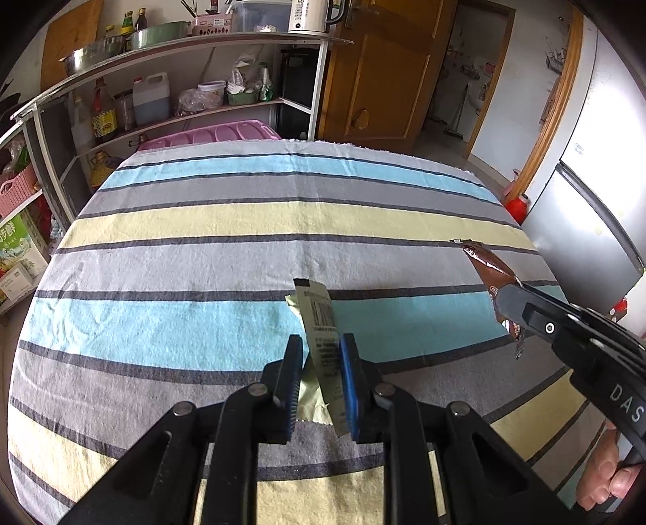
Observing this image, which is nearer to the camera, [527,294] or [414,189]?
[527,294]

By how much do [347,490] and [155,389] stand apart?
0.111 metres

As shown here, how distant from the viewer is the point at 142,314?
12.7 centimetres

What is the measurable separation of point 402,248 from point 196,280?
0.521 feet

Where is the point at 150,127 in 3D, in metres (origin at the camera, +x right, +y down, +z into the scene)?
(-0.678, -0.606, 0.688)

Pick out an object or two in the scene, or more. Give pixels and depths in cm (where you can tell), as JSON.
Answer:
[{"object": "red flask", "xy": [517, 206], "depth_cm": 86.9}, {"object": "striped tablecloth", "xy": [202, 225], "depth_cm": 18.2}, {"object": "brown wrapper", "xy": [488, 265], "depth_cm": 12.1}, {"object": "pale green wrapper", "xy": [318, 315], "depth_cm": 12.3}, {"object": "fridge", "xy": [586, 202]}]

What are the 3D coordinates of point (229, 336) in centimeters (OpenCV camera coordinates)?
(-5.0, 3.3, 13.1)

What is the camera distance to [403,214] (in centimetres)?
22.9

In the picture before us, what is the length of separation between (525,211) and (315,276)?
1.219 metres

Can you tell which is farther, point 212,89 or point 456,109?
point 456,109

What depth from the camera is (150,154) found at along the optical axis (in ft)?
0.847

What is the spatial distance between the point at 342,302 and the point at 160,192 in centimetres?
21.3

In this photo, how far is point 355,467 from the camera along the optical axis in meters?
0.095

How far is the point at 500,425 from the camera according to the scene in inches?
4.29

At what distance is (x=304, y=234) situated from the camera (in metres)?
0.189

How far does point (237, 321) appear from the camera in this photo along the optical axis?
5.38 inches

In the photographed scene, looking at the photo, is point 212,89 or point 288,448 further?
point 212,89

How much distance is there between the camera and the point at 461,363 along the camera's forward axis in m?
0.137
